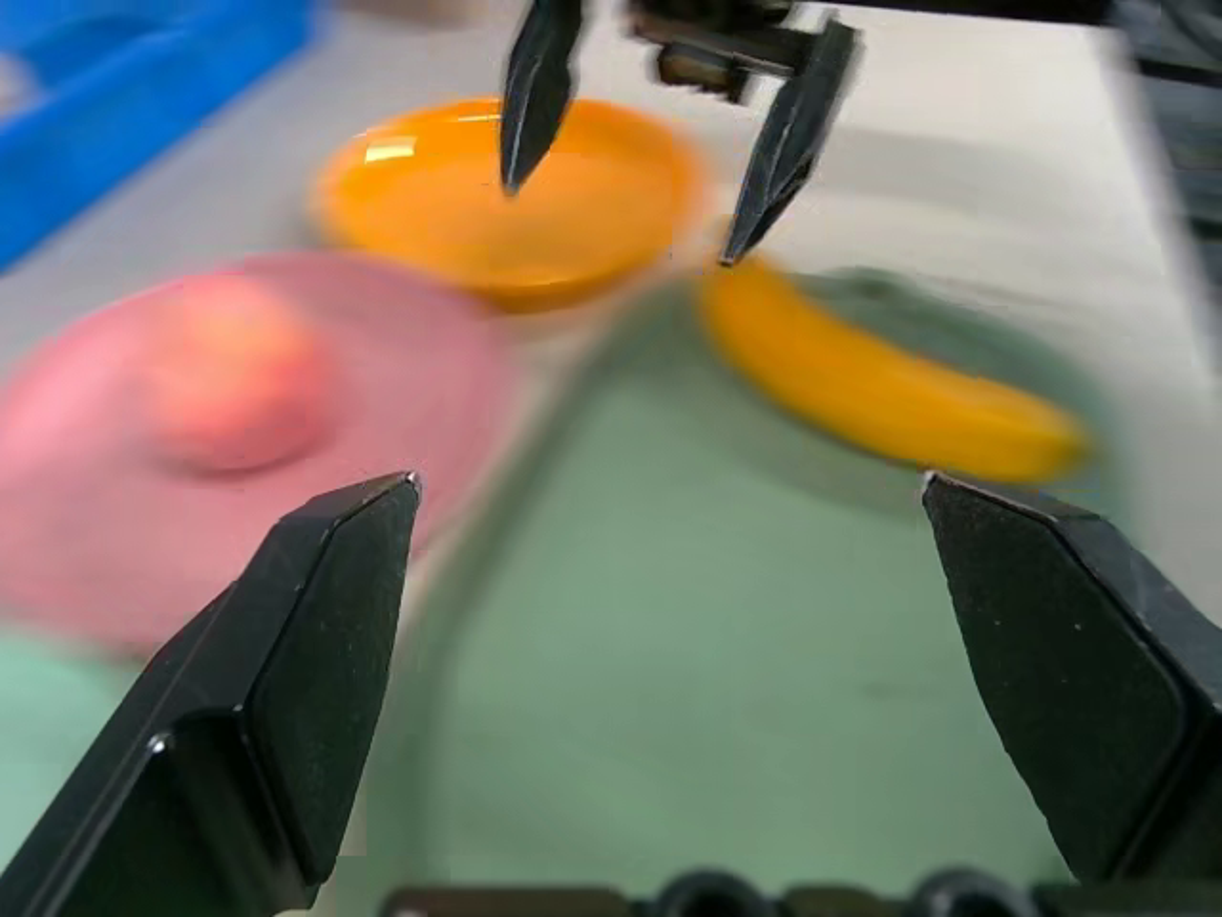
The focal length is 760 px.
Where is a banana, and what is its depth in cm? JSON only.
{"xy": [902, 405], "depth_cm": 25.8}
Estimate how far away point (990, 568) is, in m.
0.086
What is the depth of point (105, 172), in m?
0.422
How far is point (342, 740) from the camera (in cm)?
7.4
